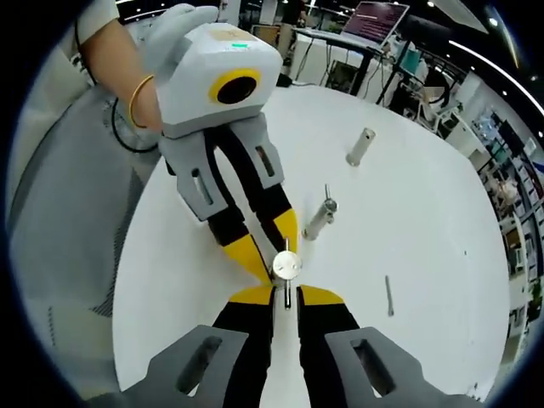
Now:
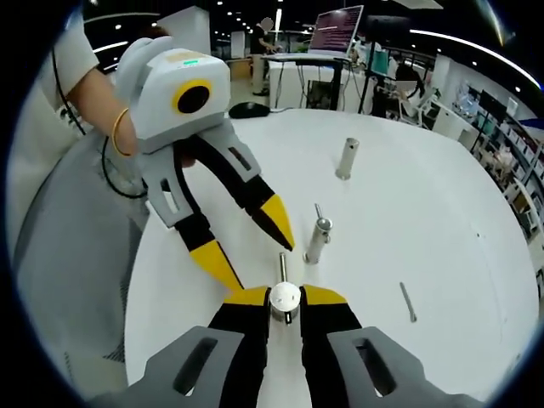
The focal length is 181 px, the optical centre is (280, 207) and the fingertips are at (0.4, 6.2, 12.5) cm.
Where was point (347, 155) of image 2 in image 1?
[361, 143]
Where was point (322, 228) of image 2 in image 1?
[329, 208]
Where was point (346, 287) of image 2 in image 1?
[336, 271]
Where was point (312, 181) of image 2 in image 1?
[323, 161]
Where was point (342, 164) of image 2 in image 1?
[355, 151]
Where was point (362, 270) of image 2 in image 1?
[354, 256]
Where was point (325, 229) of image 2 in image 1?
[331, 209]
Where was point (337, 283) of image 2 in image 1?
[330, 263]
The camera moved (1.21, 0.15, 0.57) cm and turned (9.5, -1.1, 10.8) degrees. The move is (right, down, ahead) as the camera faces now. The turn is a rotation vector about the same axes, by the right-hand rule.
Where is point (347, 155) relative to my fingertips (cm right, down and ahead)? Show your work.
Match in image 1: (361, 143)
Lens distortion: too large to triangulate
Estimated depth ≈ 23.7 cm
Right of the camera ≈ 9.4 cm
Down from the camera ≈ -7.5 cm
From the fingertips = (right, down, depth) − fingertips = (9.4, -7.5, 23.7) − (0.4, 6.2, 12.5) = (9.0, -13.7, 11.2) cm
Between the fingers? no
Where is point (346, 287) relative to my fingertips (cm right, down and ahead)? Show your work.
Match in image 1: (336, 271)
Lens distortion: too large to triangulate
Estimated depth ≈ 16.1 cm
Right of the camera ≈ 6.6 cm
Down from the camera ≈ 8.1 cm
From the fingertips = (right, down, depth) − fingertips = (6.6, 8.1, 16.1) − (0.4, 6.2, 12.5) = (6.2, 1.9, 3.6) cm
Between the fingers? no
